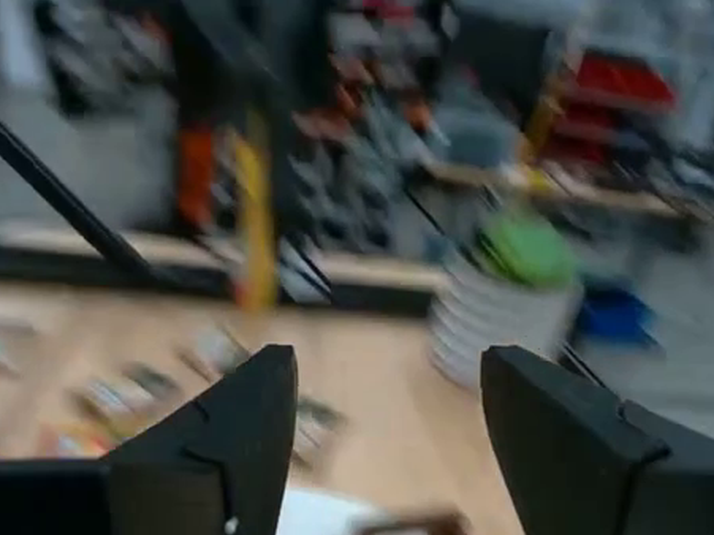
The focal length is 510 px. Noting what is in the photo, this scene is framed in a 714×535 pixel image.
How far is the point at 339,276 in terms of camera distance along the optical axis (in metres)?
0.698

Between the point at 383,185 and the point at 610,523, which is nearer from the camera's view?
the point at 610,523

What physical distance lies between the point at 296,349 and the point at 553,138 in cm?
354.1

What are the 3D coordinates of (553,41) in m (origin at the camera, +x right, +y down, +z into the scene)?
(1.382, -1.591, 3.619)

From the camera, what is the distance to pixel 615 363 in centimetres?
242.0

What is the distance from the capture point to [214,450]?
6.0 centimetres

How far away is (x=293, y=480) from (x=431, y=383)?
0.658 feet

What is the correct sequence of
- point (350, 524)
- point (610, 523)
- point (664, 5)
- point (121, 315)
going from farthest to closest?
1. point (664, 5)
2. point (121, 315)
3. point (350, 524)
4. point (610, 523)

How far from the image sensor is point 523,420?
0.282 feet

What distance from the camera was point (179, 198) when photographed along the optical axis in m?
2.367

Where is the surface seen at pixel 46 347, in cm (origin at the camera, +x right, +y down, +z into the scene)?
(-28.9, 7.5, 46.1)

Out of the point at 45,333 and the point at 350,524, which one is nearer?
the point at 350,524

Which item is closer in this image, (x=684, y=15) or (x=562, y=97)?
(x=562, y=97)

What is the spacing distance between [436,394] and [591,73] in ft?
11.927

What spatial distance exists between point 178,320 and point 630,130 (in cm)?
381.5

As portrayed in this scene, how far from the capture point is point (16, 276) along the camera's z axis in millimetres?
550

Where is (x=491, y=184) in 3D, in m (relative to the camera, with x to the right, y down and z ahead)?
(0.567, -0.351, 2.176)

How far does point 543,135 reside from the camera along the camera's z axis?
11.749ft

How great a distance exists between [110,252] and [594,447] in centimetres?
58.4

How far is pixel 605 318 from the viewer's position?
2559 mm

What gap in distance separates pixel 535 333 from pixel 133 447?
489 mm

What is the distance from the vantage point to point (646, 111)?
3.562m

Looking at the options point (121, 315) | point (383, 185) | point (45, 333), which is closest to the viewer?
point (45, 333)
